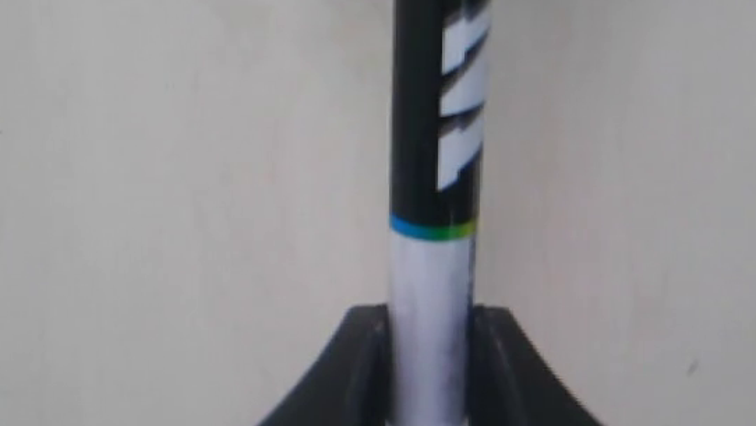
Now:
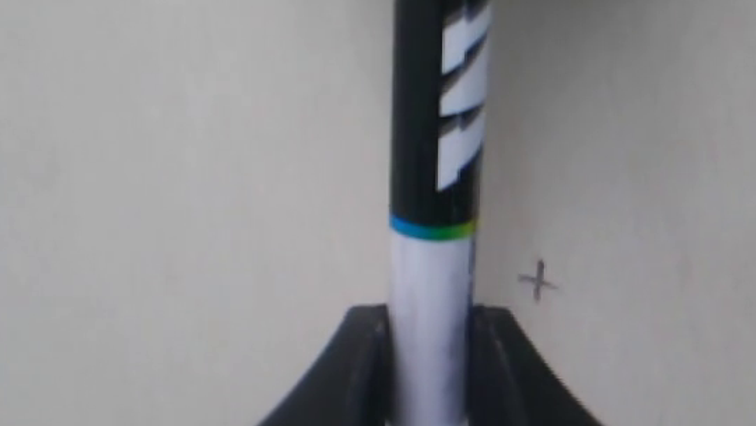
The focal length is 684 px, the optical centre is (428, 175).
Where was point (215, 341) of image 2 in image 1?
out of view
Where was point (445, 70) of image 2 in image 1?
moved
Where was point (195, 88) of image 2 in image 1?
out of view
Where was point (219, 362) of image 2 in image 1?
out of view
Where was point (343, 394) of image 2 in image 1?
on the gripper
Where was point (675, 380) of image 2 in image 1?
out of view
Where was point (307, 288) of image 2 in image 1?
out of view
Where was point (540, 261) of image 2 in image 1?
out of view
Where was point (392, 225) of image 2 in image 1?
moved
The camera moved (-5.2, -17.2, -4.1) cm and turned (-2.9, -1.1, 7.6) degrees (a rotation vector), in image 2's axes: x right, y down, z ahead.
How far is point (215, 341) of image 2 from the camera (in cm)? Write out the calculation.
In image 1: out of view, so can't triangulate
Depth ≈ 15.9 cm
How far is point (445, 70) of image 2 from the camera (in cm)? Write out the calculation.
In image 1: it moved, so can't triangulate
Depth ≈ 9.0 cm
